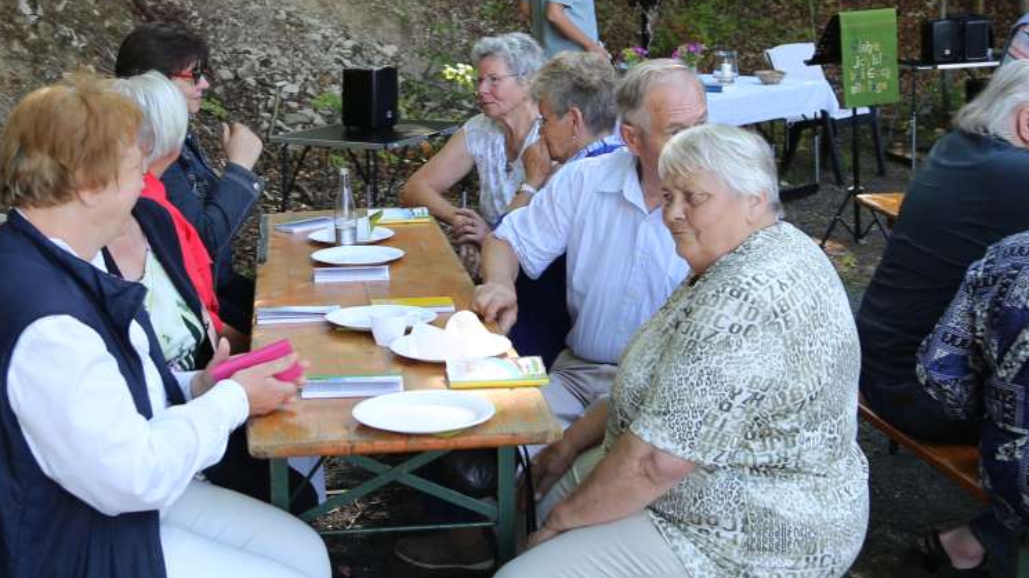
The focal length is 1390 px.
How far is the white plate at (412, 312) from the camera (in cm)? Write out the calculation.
Opposite edges: (326, 322), (454, 309)
Real span ≈ 30.3 cm
Span in the image = √((454 - 326)² + (322 - 309)²) = 129 px
Distance = focal length × real span / span in the image = 1390 × 30.3 / 129 = 326.5 cm
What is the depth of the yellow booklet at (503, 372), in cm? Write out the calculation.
Opposite edges: (445, 374), (546, 369)
Real span ≈ 21.2 cm
Span in the image = √((546 - 445)² + (374 - 369)²) = 101 px
Distance = focal length × real span / span in the image = 1390 × 21.2 / 101 = 291.8 cm
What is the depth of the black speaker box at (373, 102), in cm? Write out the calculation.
Opposite edges: (369, 68), (369, 137)
Real span ≈ 30.7 cm
Span in the image = 137 - 68 = 69 px
Distance = focal length × real span / span in the image = 1390 × 30.7 / 69 = 618.4 cm
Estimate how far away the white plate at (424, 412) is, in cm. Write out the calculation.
Opposite edges: (352, 413), (495, 412)
Real span ≈ 27.5 cm
Span in the image = √((495 - 352)² + (413 - 412)²) = 143 px
Distance = focal length × real span / span in the image = 1390 × 27.5 / 143 = 267.3 cm
